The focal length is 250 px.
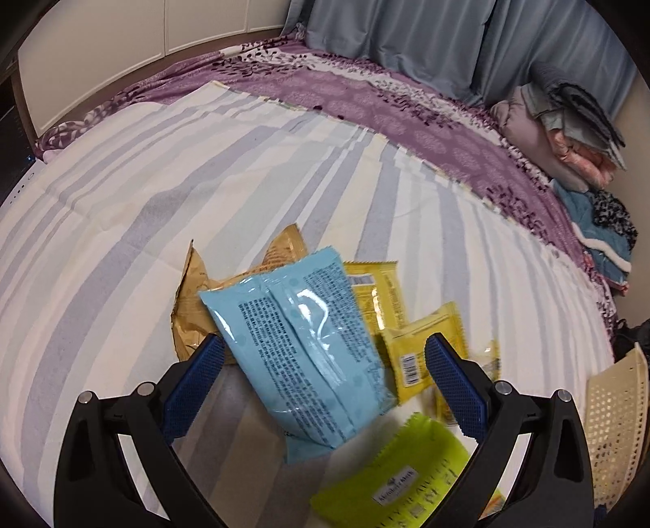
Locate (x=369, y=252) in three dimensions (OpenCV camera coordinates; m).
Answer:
(0.042, -0.012, 0.215)

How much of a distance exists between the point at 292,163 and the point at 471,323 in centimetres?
25.6

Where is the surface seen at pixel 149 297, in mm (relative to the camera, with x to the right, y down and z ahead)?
(-124, 22, 148)

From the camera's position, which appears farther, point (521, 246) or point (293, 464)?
point (521, 246)

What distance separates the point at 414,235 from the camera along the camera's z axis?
0.794 feet

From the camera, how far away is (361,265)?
0.183 metres

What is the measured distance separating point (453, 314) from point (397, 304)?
0.162 ft

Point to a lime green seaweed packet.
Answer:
[402,483]

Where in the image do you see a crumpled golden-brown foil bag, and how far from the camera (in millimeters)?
(191, 309), 124 millimeters

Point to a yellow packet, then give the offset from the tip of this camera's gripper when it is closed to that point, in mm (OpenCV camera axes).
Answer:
(376, 293), offset (38, -16, 43)

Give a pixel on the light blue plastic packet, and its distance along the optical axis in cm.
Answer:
[301, 349], 11.4 cm

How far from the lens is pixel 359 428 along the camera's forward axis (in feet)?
0.351

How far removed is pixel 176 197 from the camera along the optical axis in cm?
20.1

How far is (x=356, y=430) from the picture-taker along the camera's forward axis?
10.6cm

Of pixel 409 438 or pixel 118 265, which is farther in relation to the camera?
pixel 118 265

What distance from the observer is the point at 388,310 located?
169 mm

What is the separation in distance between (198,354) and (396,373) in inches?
4.66

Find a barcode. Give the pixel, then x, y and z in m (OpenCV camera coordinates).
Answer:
(410, 370), at (0.058, 0.069, 0.148)

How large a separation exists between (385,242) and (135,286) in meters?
0.216

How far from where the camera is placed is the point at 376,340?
158mm

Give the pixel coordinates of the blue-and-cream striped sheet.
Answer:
(122, 228)

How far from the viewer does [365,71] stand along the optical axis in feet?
2.588

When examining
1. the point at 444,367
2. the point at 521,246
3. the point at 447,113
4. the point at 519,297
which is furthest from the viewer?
the point at 447,113
